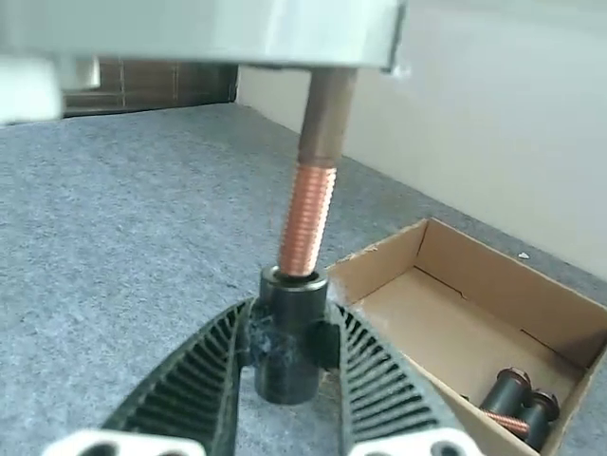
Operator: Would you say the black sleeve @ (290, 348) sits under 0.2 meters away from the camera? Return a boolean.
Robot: True
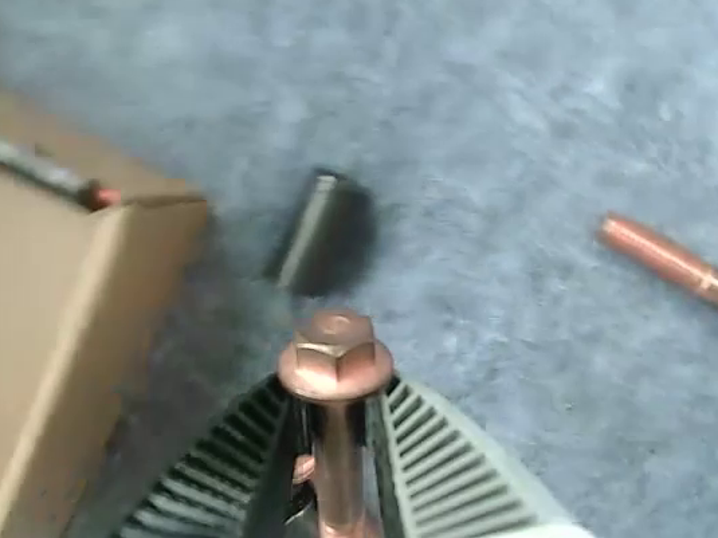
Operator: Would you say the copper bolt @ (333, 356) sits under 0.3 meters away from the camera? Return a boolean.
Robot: True
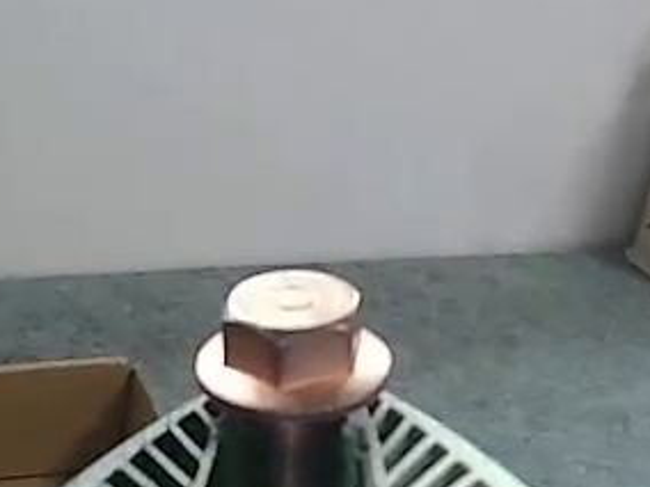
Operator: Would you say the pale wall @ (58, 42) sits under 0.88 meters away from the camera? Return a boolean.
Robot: True
